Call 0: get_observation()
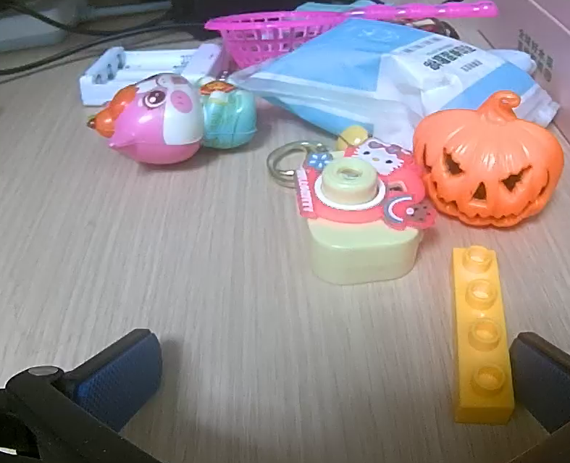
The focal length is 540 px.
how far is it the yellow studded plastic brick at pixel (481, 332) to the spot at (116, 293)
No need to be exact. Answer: 11 cm
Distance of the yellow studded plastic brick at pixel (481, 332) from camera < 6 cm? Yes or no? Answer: No
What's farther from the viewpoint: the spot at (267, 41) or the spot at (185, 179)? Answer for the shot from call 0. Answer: The spot at (267, 41)
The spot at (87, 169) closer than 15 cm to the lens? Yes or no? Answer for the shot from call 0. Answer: No
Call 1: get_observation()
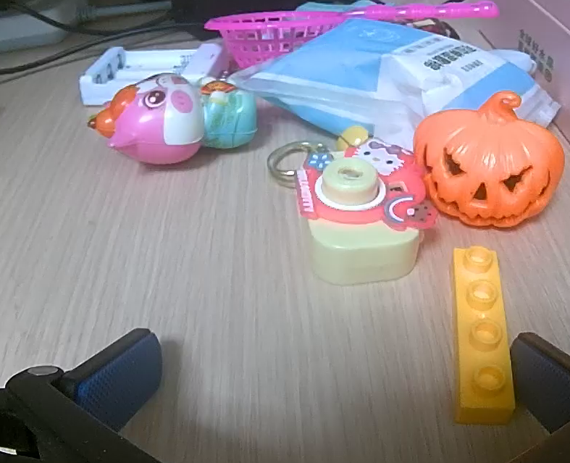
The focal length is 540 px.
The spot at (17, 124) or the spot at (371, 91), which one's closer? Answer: The spot at (371, 91)
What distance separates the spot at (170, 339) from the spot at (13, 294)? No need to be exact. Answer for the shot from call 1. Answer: 6 cm
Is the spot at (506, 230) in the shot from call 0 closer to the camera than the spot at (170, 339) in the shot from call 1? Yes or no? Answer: No
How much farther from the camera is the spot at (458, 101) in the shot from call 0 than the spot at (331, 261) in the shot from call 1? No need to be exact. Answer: 3 cm
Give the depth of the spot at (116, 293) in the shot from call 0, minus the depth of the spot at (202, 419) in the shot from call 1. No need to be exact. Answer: 3 cm
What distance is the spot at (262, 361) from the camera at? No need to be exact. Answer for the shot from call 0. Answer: 15 cm
